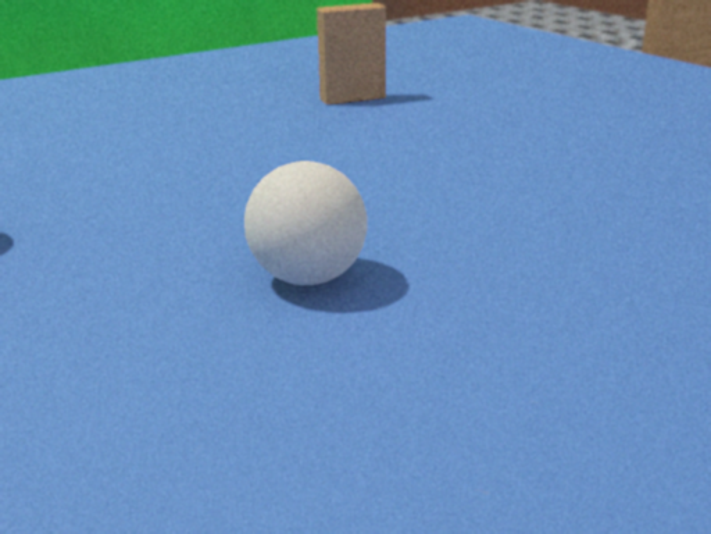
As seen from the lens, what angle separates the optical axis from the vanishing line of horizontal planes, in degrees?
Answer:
26 degrees
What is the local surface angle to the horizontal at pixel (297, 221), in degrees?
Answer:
65 degrees
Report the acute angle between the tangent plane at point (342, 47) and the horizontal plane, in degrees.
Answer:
90 degrees
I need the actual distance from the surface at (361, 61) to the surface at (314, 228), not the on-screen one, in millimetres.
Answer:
238 mm
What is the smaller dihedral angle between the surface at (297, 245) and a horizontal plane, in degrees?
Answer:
87 degrees
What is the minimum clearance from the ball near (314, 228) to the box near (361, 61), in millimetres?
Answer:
192 mm
